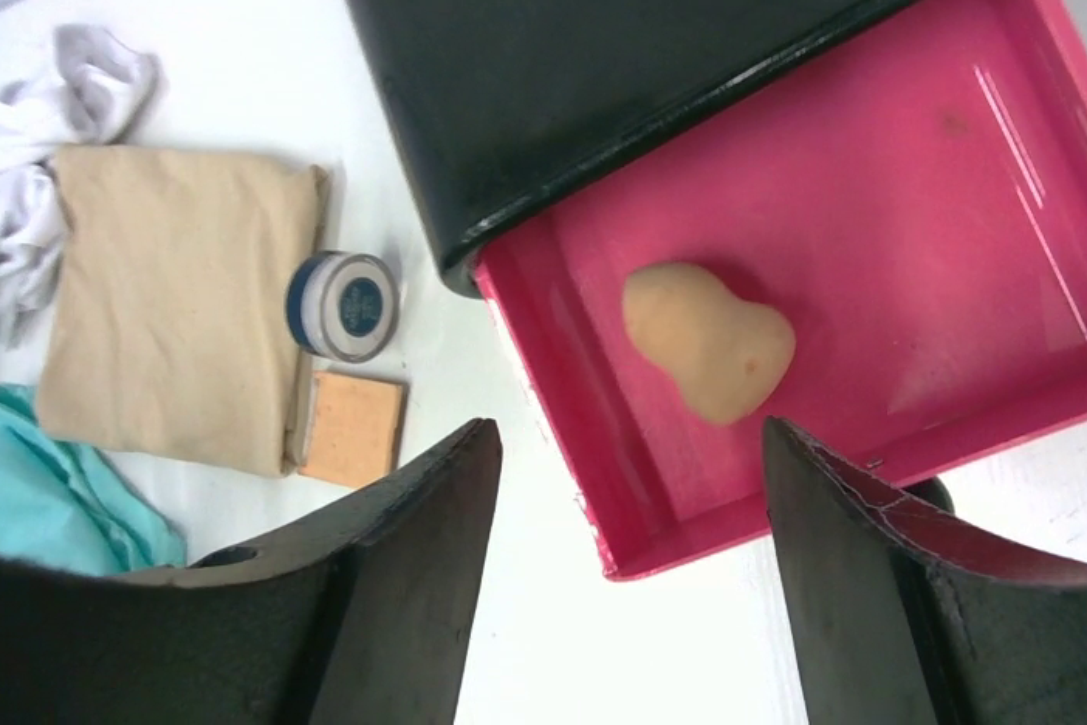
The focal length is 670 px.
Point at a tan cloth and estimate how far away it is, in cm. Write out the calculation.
Pixel: (174, 353)
Edge pixels: (160, 454), (192, 152)
Span in pixels = √((192 - 160)² + (454 - 152)²) = 304 px
Physical span ≈ 20.6 cm
Depth = focal length · physical span / span in pixels = 670 · 20.6 / 304 = 45.4 cm
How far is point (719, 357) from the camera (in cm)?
20.6
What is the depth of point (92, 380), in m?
0.467
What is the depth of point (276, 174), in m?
0.425
